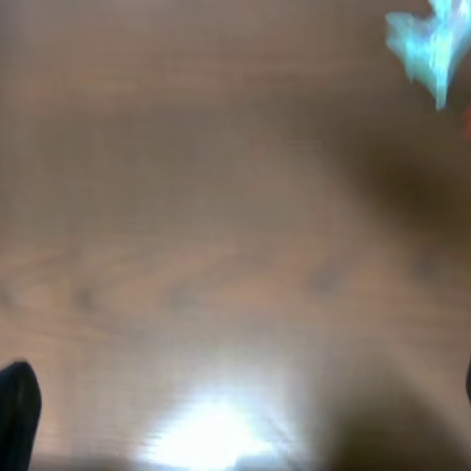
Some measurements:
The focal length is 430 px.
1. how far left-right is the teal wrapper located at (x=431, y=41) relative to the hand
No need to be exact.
17 centimeters right.
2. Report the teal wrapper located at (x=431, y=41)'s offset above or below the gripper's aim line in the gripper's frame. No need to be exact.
Looks like 7 centimeters up.
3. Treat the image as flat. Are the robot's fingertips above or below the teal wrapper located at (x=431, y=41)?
The robot's fingertips appear below the teal wrapper located at (x=431, y=41) in the image.
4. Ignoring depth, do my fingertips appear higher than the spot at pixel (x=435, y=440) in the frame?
Yes.
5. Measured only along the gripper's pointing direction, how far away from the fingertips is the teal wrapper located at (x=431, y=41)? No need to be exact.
About 36 centimeters.
